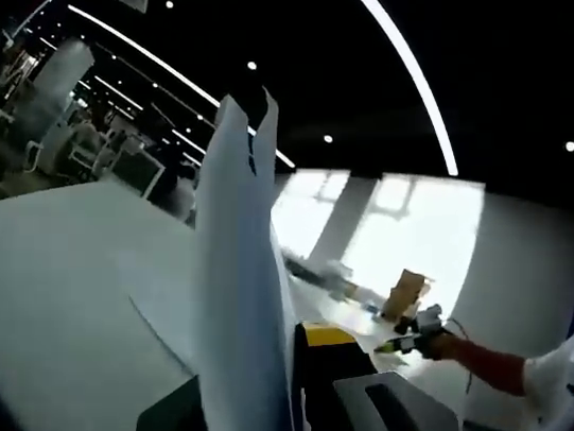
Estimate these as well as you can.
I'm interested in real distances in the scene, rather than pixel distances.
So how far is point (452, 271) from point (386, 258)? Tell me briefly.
Close to 89 cm.
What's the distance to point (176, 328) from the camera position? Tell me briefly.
Close to 19 cm.
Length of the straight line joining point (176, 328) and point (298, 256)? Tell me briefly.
I'd say 358 cm.
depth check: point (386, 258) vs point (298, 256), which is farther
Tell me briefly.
The more distant is point (298, 256).
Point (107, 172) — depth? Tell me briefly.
143 cm, roughly.
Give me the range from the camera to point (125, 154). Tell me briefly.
Estimated at 147 cm.
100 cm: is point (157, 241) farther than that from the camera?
Nope.
